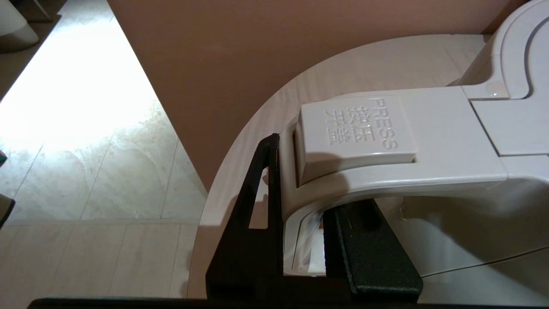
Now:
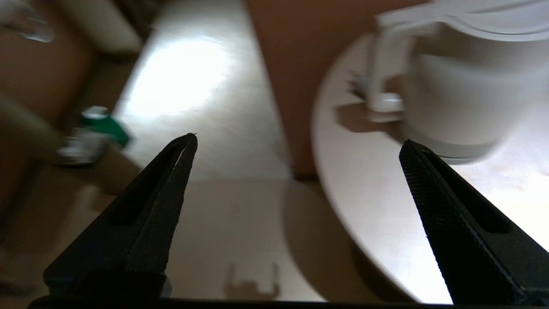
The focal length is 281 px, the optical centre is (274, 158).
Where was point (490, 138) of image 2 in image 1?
out of view
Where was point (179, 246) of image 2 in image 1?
out of view
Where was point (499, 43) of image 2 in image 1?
out of view
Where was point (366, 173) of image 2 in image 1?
out of view
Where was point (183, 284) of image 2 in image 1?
out of view
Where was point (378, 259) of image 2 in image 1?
out of view
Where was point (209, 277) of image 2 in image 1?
out of view
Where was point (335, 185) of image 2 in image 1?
out of view
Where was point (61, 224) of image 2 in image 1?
out of view
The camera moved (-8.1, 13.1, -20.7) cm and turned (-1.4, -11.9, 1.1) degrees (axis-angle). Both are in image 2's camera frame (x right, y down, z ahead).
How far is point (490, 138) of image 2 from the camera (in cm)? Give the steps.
Same point in image 1: out of view, so can't triangulate
Estimated depth ≈ 30.7 cm
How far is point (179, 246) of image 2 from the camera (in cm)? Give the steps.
Same point in image 1: out of view, so can't triangulate
Estimated depth ≈ 114.0 cm
